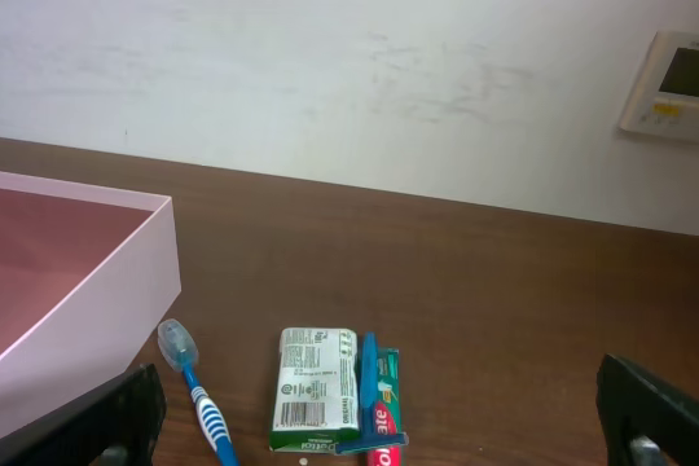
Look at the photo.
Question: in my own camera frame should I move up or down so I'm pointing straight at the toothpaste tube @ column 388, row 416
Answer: Down, in the image.

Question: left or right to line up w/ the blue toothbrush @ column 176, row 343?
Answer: Left.

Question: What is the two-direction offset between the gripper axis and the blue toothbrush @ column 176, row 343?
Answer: It's 5.1 inches left and 4.7 inches down.

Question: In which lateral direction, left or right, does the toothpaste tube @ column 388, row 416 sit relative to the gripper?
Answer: It's right for the toothpaste tube @ column 388, row 416.

